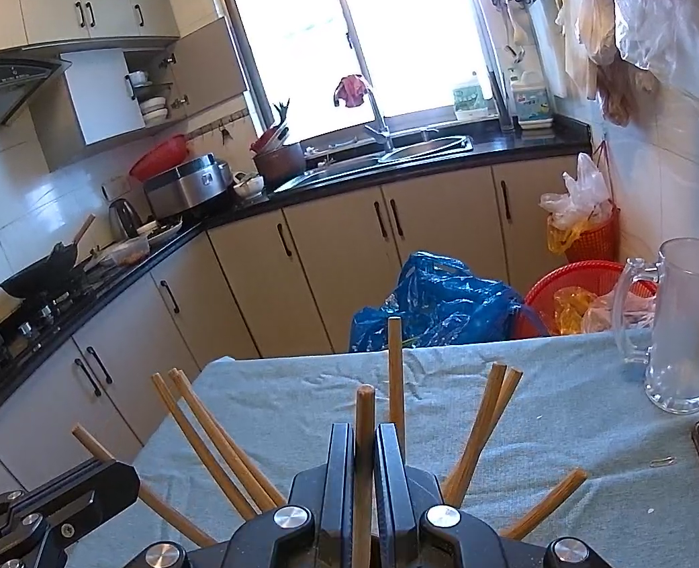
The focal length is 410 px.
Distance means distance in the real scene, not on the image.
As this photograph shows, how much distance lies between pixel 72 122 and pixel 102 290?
0.743 meters

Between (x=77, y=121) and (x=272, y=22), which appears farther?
(x=272, y=22)

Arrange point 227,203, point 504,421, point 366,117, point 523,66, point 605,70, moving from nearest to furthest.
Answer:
1. point 504,421
2. point 605,70
3. point 523,66
4. point 227,203
5. point 366,117

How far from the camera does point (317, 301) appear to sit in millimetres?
1614

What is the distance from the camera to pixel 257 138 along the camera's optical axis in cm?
172.9

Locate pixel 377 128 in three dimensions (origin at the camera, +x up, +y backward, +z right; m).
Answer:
(0.663, -1.666, 0.114)

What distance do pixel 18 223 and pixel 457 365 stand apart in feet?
5.462

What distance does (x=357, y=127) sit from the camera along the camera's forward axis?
6.217ft

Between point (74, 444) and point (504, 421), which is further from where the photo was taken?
point (74, 444)

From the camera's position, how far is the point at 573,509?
25.3 cm

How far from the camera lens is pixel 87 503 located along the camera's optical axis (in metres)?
0.105

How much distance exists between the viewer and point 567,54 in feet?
2.829

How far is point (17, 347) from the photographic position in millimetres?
893

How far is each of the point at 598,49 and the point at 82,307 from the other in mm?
1403

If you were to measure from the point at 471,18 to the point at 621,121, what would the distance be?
1173mm

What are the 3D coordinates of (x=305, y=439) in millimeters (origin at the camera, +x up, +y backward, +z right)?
(-166, -418, -47)

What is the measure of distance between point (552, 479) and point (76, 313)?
1.182 metres

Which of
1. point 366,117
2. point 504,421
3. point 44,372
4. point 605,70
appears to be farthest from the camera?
point 366,117

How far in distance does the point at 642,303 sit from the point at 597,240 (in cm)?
38.0

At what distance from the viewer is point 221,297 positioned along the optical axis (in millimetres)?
1635

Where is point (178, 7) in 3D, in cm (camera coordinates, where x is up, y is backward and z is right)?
(146.5, -165.5, -88.1)

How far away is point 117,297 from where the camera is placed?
1.123 metres

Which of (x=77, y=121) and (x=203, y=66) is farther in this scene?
(x=203, y=66)
